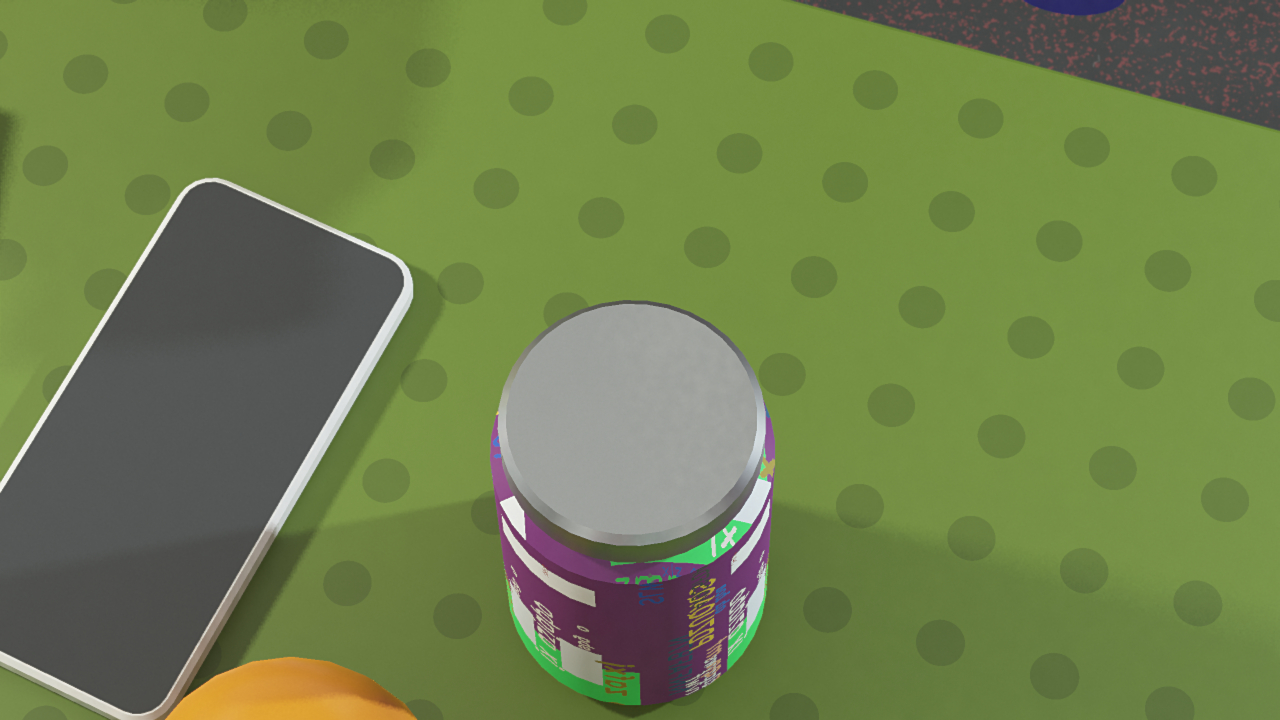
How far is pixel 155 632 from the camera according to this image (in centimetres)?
87.0

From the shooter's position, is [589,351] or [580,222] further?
[580,222]

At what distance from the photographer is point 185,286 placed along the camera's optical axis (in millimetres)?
912

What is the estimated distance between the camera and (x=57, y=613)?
2.864 ft

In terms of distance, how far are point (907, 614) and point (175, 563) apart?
195 millimetres

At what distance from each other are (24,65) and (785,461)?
0.25m

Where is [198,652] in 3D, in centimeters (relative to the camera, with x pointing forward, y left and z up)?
(86.9, 11.6, -7.7)

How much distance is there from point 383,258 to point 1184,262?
0.22 meters

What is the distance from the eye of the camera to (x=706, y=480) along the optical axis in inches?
30.35

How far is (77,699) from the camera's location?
2.840 feet

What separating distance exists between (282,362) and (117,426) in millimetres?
48

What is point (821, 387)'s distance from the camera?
90.7 centimetres

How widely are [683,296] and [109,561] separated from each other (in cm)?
17.4

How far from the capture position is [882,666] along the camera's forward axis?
2.864ft

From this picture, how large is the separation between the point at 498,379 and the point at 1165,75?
1185mm

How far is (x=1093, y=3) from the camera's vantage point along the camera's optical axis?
0.81 m

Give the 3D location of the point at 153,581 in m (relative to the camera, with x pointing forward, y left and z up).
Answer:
(0.876, 0.129, -0.059)

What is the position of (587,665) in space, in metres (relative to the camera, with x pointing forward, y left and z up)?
(0.841, 0.013, -0.078)

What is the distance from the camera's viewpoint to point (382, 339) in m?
0.91

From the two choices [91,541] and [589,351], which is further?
[91,541]
